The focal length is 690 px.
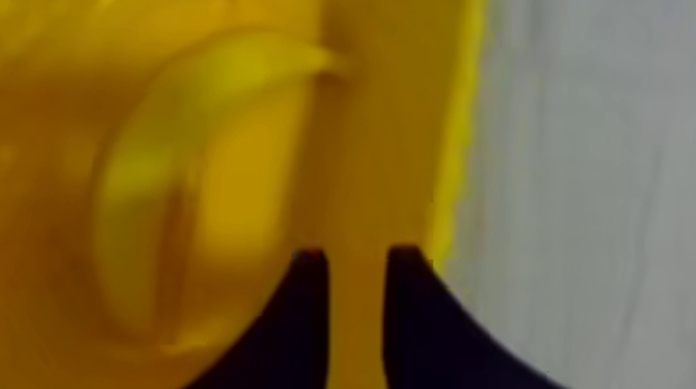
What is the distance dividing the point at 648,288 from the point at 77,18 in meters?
0.307

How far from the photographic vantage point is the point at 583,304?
1.054 feet

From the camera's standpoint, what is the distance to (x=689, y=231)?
32.8 cm

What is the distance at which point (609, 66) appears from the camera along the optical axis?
0.339 meters

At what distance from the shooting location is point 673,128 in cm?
33.6

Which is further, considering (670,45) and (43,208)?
(670,45)

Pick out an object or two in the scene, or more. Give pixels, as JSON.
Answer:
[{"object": "banana", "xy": [178, 178]}]

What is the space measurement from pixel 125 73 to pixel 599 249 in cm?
24.4

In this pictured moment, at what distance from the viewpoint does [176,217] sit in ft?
0.978

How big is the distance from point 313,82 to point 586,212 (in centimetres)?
14.9

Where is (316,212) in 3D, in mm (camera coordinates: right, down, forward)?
(-13, 8, 296)

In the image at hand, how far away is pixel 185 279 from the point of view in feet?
0.989

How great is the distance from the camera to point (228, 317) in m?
0.302

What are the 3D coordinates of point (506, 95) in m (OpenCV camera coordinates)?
(0.079, -0.049, 0.334)

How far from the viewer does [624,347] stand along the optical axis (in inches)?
12.52

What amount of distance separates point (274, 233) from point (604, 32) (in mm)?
201
